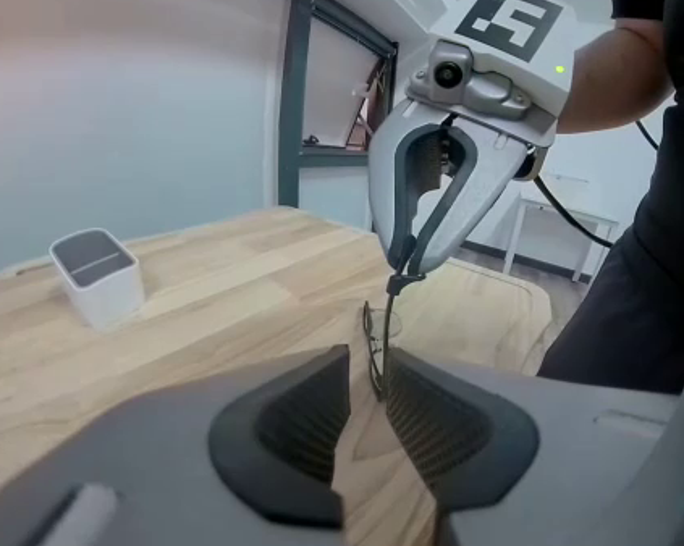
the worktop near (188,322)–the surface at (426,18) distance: 202.4 cm
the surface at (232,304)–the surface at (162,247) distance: 28.3 cm
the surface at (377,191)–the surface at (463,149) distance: 6.1 cm
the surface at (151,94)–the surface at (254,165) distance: 55.1 cm
